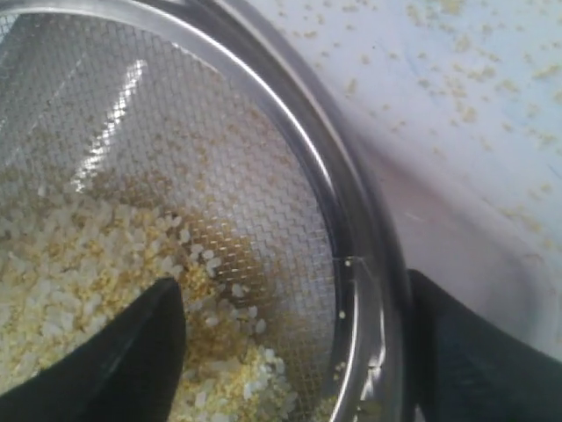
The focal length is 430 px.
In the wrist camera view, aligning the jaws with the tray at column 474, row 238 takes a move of 5.5 centimeters right and 1.8 centimeters up.
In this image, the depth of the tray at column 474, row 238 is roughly 12.6 centimeters.
